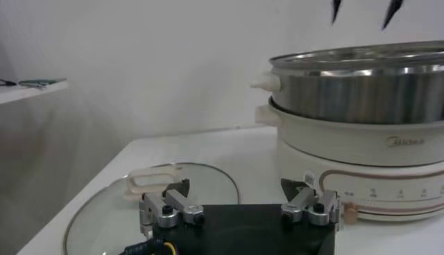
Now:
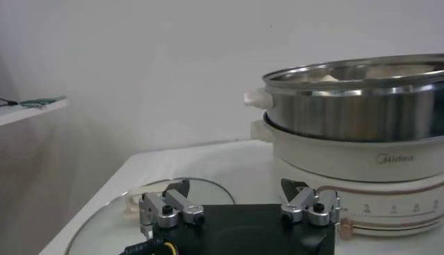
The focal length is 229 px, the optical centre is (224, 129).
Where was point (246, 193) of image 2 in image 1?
[248, 179]
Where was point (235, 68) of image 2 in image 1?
[239, 54]
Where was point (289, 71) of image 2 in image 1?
[297, 56]
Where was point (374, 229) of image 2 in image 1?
[379, 214]
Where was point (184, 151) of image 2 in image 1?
[186, 137]
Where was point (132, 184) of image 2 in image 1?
[133, 167]
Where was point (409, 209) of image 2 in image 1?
[416, 194]
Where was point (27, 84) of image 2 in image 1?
[26, 66]
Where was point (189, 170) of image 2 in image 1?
[191, 156]
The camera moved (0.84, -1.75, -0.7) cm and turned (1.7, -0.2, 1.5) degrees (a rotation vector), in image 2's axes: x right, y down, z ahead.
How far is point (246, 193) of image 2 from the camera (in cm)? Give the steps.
Same point in image 1: (248, 179)
Lens distortion: small
Corrected for the turn = (248, 179) rotated by (-1.7, 0.2, -1.5) degrees = (250, 186)
Parallax in y = 186 - 193 = -7 px, too small to triangulate
Estimated depth ~ 45.6 cm
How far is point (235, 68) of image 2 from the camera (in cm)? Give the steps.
Same point in image 1: (239, 54)
Lens distortion: small
Corrected for the turn = (239, 54) rotated by (-1.7, 0.2, -1.5) degrees = (238, 61)
Parallax in y = 61 - 68 = -7 px, too small to triangulate
Estimated depth ~ 66.5 cm
